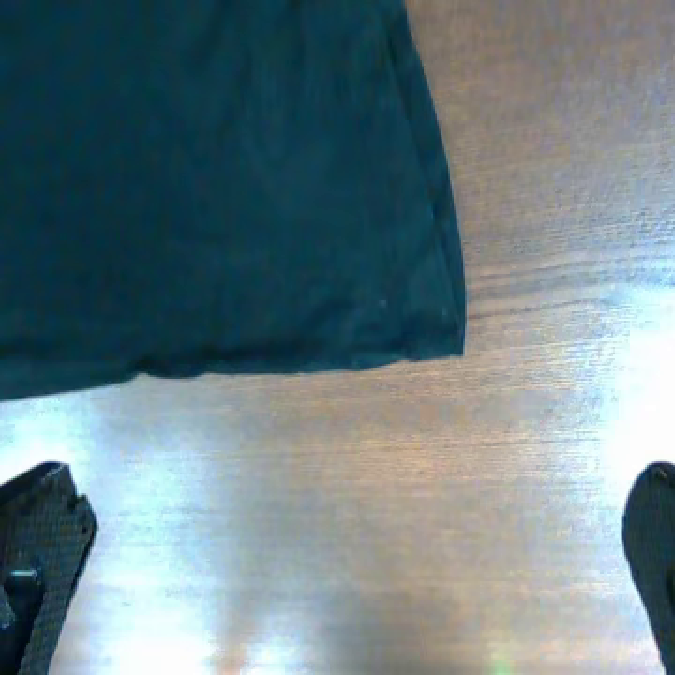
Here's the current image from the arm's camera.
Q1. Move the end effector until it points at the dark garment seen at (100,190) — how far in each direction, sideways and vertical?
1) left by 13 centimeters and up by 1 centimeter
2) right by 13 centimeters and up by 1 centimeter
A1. 1

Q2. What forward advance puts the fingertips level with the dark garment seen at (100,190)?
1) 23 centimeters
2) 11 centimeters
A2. 1

